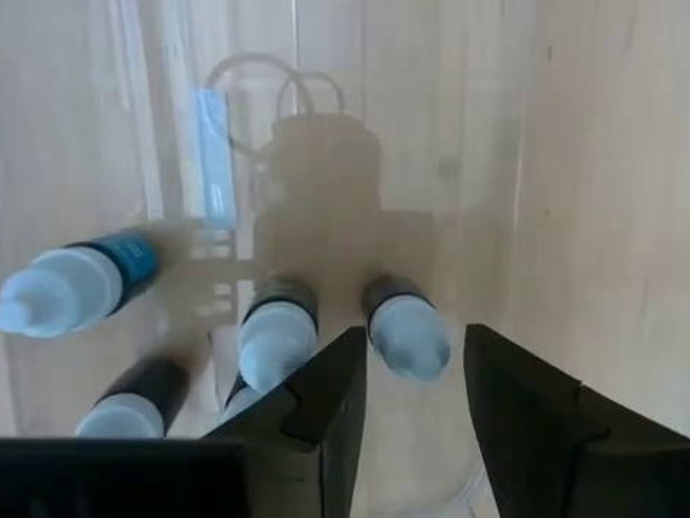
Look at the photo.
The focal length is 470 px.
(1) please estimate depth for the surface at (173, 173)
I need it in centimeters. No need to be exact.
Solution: 13 cm
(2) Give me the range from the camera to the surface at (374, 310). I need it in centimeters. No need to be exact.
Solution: 13 cm
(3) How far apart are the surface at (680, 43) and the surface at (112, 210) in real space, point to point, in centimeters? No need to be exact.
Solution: 18 cm
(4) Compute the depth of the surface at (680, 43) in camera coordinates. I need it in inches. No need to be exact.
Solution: 5 in
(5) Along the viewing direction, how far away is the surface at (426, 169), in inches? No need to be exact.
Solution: 5 in
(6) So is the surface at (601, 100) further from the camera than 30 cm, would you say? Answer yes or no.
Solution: no
